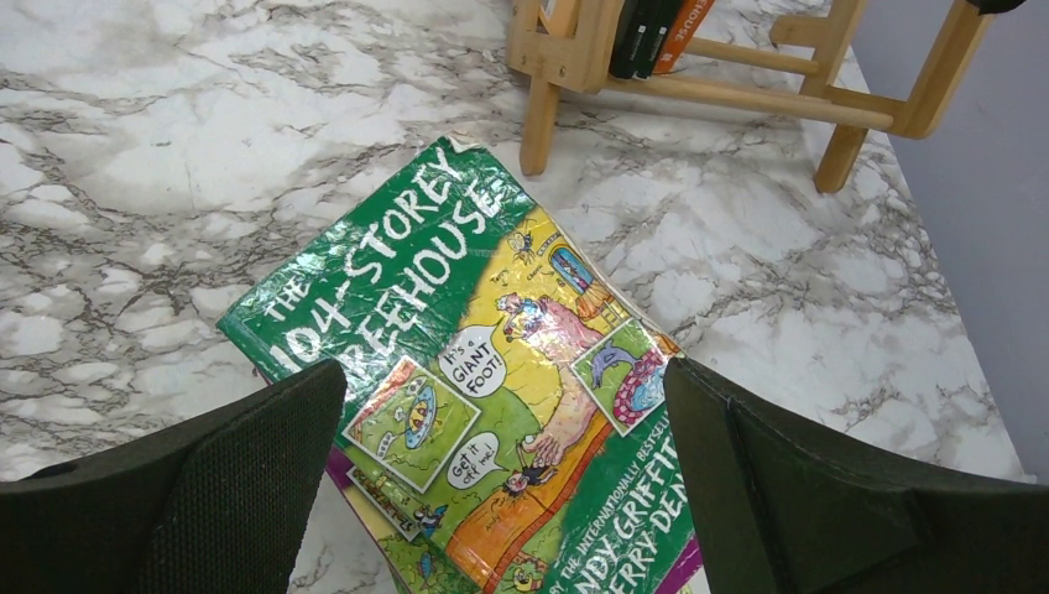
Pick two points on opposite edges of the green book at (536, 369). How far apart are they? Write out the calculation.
Actual size ≈ 12.6 cm
Edge pixels: (395, 506), (616, 292)
Size in pixels = √((616 − 395)² + (506 − 292)²) = 308 px
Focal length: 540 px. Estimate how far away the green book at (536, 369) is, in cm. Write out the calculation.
Depth = focal length × actual size / size in pixels = 540 × 12.6 / 308 = 22.1 cm
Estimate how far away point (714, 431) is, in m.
0.11
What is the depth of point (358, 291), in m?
0.21
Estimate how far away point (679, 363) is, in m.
0.14
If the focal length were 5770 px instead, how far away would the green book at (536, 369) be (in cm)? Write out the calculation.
Depth = focal length × actual size / size in pixels = 5770 × 12.6 / 308 = 236.0 cm
